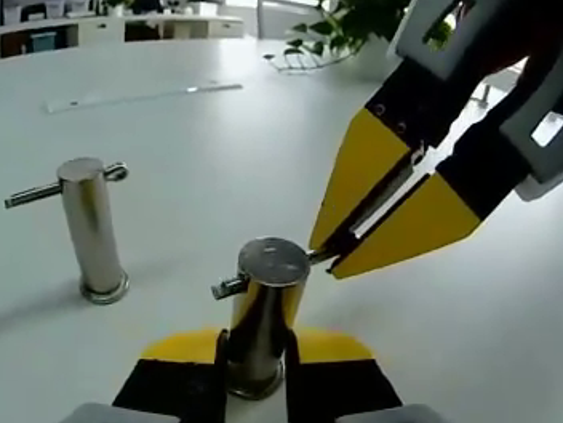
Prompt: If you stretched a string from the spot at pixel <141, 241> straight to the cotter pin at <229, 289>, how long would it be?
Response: 11.0 cm

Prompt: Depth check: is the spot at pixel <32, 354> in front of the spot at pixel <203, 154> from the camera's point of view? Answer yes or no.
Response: yes

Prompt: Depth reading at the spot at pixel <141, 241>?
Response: Approximately 17.9 cm.

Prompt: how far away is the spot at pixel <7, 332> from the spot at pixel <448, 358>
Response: ~20.7 cm

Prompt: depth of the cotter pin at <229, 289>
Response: I'd estimate 9.0 cm.

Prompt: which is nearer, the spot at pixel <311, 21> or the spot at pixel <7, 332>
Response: Should be the spot at pixel <7, 332>.

